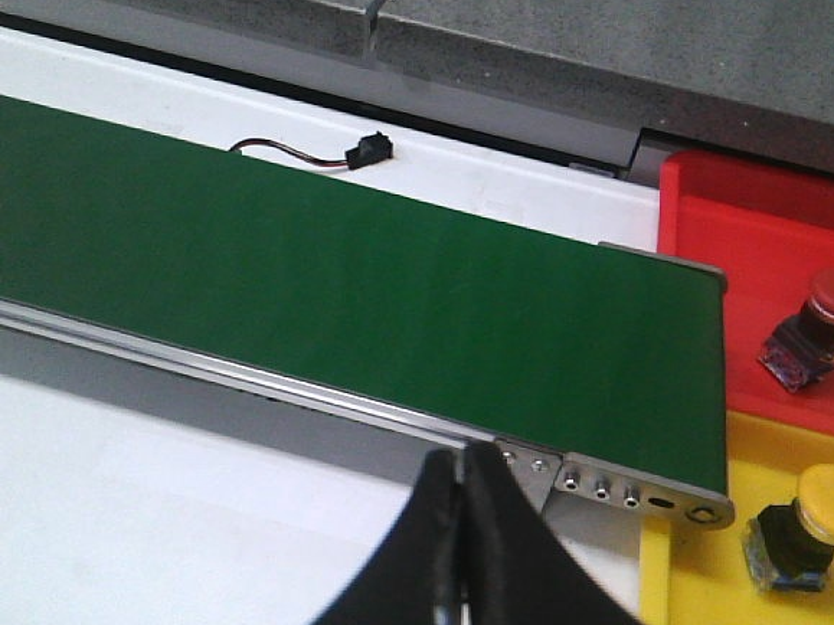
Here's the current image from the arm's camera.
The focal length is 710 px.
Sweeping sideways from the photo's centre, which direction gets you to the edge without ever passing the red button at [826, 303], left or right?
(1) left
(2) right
(1)
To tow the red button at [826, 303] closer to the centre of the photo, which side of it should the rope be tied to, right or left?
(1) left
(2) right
(1)
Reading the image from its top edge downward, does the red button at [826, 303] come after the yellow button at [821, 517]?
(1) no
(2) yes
(1)
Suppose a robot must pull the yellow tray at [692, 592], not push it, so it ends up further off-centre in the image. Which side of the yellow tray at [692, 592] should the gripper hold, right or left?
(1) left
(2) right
(2)
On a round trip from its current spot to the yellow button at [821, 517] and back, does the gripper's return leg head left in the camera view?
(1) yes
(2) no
(1)
